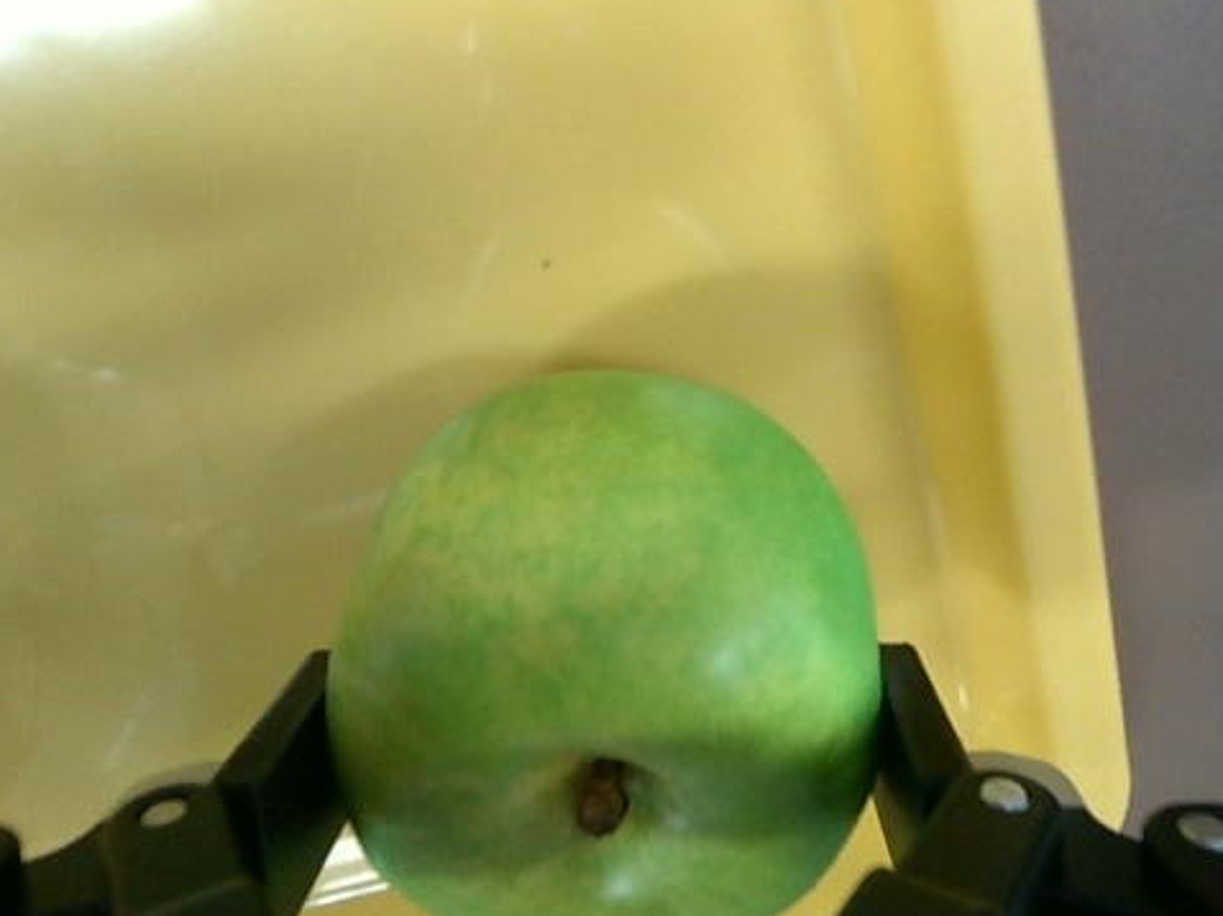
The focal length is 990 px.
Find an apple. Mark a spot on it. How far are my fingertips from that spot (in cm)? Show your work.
Where the fingertips would meet: pixel (613, 676), depth ~ 16.4 cm
Apple: pixel (602, 684), depth ~ 11.6 cm
Forward = object depth - fingertip depth = 11.6 - 16.4 = -4.8 cm
Right of the fingertips ~ 0.2 cm
Down from the fingertips ~ -1.6 cm
Straight-line distance = sqrt(forward**2 + right**2 + down**2) = sqrt((-4.8)**2 + 0.2**2 + (-1.6)**2) = 5.1 cm
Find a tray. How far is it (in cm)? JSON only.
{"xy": [346, 67], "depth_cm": 15.9}
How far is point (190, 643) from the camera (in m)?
0.202
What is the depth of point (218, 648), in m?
0.202
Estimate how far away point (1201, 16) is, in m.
0.167
